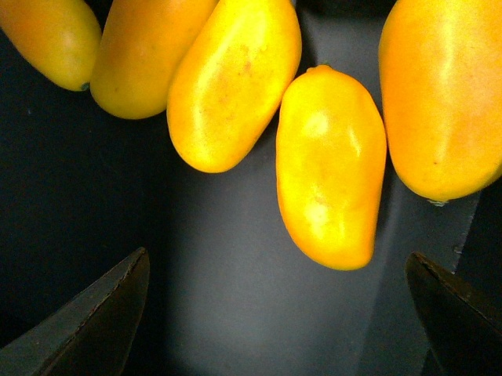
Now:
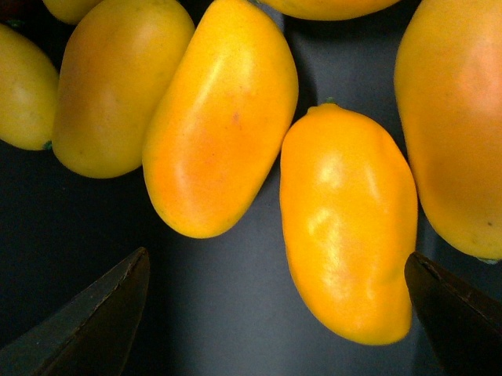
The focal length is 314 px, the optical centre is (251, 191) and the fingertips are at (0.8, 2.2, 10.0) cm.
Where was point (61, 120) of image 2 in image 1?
[102, 62]
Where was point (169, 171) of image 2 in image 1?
[188, 107]
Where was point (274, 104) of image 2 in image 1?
[279, 59]
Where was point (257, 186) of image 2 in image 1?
[260, 130]
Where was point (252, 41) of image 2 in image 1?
[267, 6]
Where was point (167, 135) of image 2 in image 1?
[190, 77]
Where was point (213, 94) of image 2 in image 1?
[232, 45]
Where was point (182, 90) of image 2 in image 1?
[207, 41]
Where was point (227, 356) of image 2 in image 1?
[218, 290]
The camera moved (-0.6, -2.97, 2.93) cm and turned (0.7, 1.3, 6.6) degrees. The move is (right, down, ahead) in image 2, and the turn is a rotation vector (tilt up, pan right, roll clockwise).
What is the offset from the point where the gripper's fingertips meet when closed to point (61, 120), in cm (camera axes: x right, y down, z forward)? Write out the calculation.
Match in image 1: (102, 62)
Lens distortion: small
Without the rotation = (102, 62) rotated by (-0.7, -1.3, -6.6) degrees = (80, 83)
Parallax in y = 83 − 120 = -37 px
Pixels from centre = 83 − 191 = -108 px
Depth = (focal length × move down − pixels from centre × move ahead) / parallax = (314 × (-2.97) − (-108) × 2.93) / (-37) = (-932.58 − (-316.44)) / (-37) = -616.14 / (-37) = 16.7 cm
Right of the camera ≈ -10.2 cm
Down from the camera ≈ -3.9 cm
Offset = (right, down, depth) − fingertips = (-10.2, -3.9, 16.7) − (0.8, 2.2, 10.0) = (-11.0, -6.1, 6.7) cm
Between the fingers? no
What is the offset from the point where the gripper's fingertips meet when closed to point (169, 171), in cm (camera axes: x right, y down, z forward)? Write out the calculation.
Match in image 1: (188, 107)
Lens distortion: small
Without the rotation = (188, 107) rotated by (-0.7, -1.3, -6.6) degrees = (172, 119)
Parallax in y = 119 − 171 = -52 px
Pixels from centre = 119 − 191 = -72 px
Depth = (focal length × move down − pixels from centre × move ahead) / parallax = (314 × (-2.97) − (-72) × 2.93) / (-52) = (-932.58 − (-210.96)) / (-52) = -721.62 / (-52) = 13.9 cm
Right of the camera = (x − centre x) × depth / focal length = (169 − 251) × 13.9 / 314 = -3.6 cm
Down from the camera = (y − centre y) × depth / focal length = (171 − 191) × 13.9 / 314 = -0.9 cm
Offset = (right, down, depth) − fingertips = (-3.6, -0.9, 13.9) − (0.8, 2.2, 10.0) = (-4.4, -3.1, 3.9) cm
Between the fingers? no
